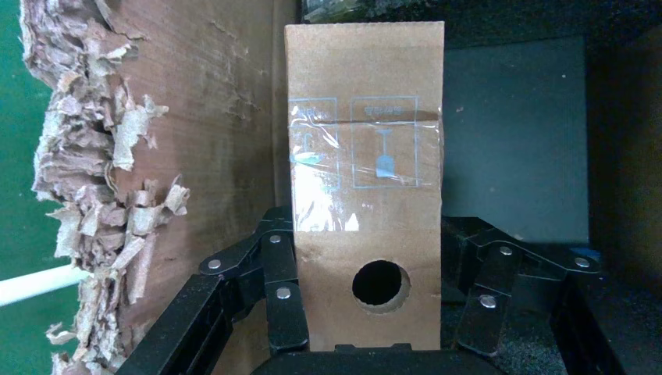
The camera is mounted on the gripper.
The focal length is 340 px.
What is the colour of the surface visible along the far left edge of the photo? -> The surface along the far left edge is green.
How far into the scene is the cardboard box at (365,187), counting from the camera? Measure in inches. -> The cardboard box at (365,187) is at a depth of 5.0 inches.
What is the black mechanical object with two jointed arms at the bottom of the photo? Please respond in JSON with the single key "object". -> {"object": "gripper"}
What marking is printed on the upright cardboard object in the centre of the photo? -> It bears pale blue outlined panels with symbols inside them.
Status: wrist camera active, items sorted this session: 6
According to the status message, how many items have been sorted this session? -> 6 items
